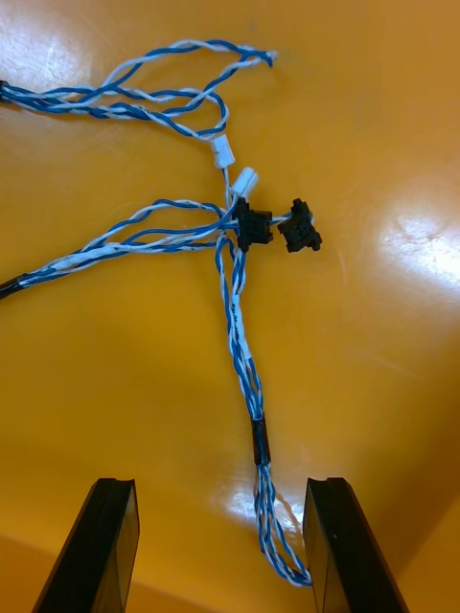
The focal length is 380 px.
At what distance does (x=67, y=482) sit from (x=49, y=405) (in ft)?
0.111

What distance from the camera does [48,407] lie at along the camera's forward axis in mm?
138

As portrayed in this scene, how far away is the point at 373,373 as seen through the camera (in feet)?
0.447

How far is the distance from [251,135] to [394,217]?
5.3 cm

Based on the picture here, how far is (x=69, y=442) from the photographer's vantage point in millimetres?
142

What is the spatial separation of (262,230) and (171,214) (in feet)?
0.101

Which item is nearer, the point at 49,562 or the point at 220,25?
the point at 220,25

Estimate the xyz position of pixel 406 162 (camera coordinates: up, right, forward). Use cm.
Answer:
(4.5, 5.8, 11.8)

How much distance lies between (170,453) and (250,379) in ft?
0.143

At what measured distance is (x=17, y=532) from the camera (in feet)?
0.501

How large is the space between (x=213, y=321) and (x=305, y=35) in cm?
9.0

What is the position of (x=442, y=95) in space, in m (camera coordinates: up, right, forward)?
(0.064, 0.066, 0.113)

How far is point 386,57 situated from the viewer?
110 mm

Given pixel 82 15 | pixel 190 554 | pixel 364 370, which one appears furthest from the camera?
pixel 190 554

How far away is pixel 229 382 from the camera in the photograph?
0.136 metres

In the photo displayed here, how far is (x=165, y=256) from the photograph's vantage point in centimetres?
12.4

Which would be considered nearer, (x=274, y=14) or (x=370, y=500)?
(x=274, y=14)

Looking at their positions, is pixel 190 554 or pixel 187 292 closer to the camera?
pixel 187 292

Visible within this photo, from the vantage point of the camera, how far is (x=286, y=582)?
161 millimetres

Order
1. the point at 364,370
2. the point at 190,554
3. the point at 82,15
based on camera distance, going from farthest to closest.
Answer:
1. the point at 190,554
2. the point at 364,370
3. the point at 82,15

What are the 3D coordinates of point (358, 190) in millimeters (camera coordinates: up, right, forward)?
(37, 44, 120)

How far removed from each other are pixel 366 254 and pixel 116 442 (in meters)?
0.113

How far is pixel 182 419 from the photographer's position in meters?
0.140
